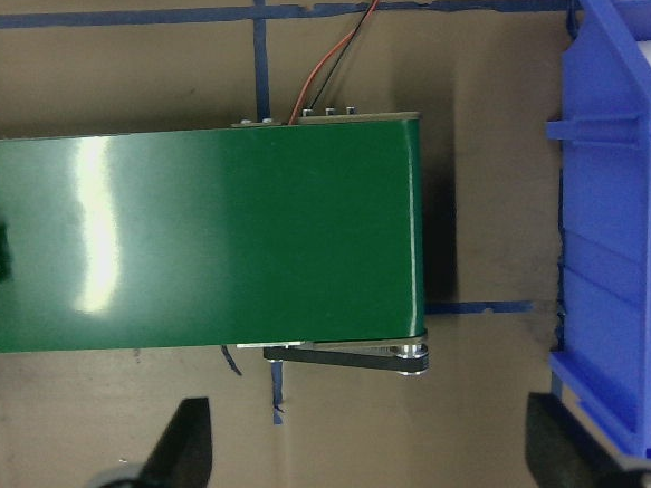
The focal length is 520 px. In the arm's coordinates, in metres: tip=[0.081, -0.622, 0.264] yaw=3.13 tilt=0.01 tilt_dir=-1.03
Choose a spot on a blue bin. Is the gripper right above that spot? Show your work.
Blue bin: at (613, 130)
Spot straight below the gripper: (347, 274)
Error right in the image ≈ 0.161 m
Error up in the image ≈ 0.092 m
Image right, in the arm's axes = (cos(yaw), sin(yaw)) = (cos(3.13), sin(3.13)) = (-1.000, 0.012)
Image up, in the arm's axes = (-sin(yaw), cos(yaw)) = (-0.012, -1.000)
Move = error right * image right + error up * image up = 0.161 * (-1.000, 0.012) + 0.092 * (-0.012, -1.000) = (-0.162, -0.090) m
New position = tip + move = (0.081, -0.622) + (-0.162, -0.090) = (-0.081, -0.712) m
Length of the move = sqrt((-0.162)^2 + (-0.090)^2) = 0.185 m
Lined up (within 0.02 m)? 0.185 >= 0.02, so no
